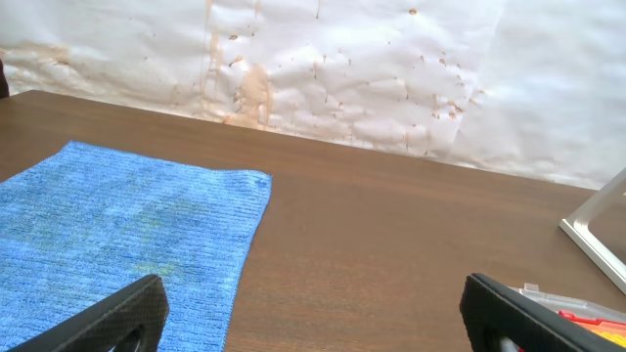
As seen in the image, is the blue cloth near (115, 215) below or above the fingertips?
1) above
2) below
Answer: 1)
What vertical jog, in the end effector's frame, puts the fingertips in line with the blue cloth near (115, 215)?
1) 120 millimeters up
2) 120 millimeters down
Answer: 2)
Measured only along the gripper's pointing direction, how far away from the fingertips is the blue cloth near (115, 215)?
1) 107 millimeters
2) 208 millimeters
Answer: 2)
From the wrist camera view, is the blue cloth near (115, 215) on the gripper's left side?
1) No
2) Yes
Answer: 2)
